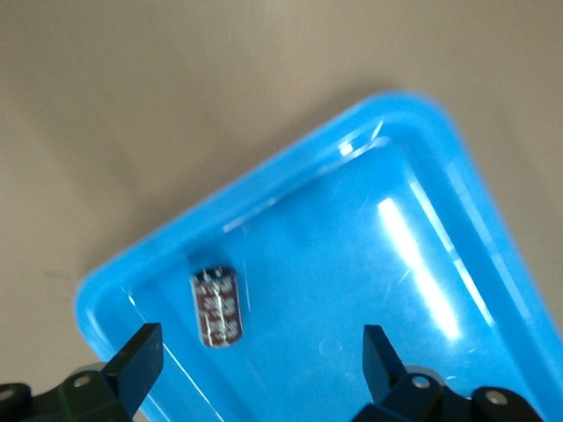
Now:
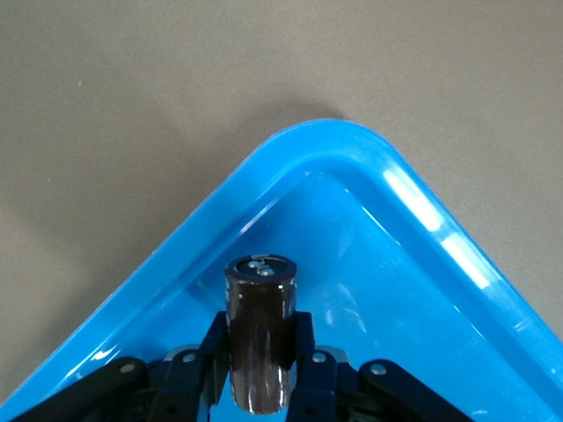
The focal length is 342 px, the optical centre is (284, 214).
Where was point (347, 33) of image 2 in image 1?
[431, 41]
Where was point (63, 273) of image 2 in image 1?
[167, 177]
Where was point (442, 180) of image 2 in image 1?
[476, 164]
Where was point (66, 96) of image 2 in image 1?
[215, 40]
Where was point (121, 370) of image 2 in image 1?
on the gripper
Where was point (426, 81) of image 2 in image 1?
[480, 87]
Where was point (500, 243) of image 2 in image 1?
[510, 223]
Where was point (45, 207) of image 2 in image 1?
[170, 121]
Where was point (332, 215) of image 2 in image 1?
[389, 173]
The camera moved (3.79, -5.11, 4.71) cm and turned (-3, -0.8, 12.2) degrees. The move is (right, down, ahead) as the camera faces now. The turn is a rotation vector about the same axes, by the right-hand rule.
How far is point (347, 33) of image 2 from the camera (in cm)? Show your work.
Same point in image 1: (431, 41)
Lens distortion: small
Corrected for the turn = (431, 41) rotated by (3, 0.8, -12.2) degrees = (398, -12)
Shift in x = 398 - 347 = 51 px
Pixels from centre = 398 - 284 = 114 px
Depth = (focal length * move right - pixels from centre * move ahead) / shift = (342 * 3.79 - 114 * 4.71) / 51 = (1296.18 - 536.94) / 51 = 759.24 / 51 = 14.9 cm
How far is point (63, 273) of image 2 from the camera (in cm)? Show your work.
Same point in image 1: (167, 177)
Lens distortion: small
Corrected for the turn = (167, 177) rotated by (3, 0.8, -12.2) degrees = (165, 184)
Shift in x = 165 - 63 = 102 px
Pixels from centre = 165 - 284 = -119 px
Depth = (focal length * move right - pixels from centre * move ahead) / shift = (342 * 3.79 - (-119) * 4.71) / 102 = (1296.18 - (-560.49)) / 102 = 1856.67 / 102 = 18.2 cm
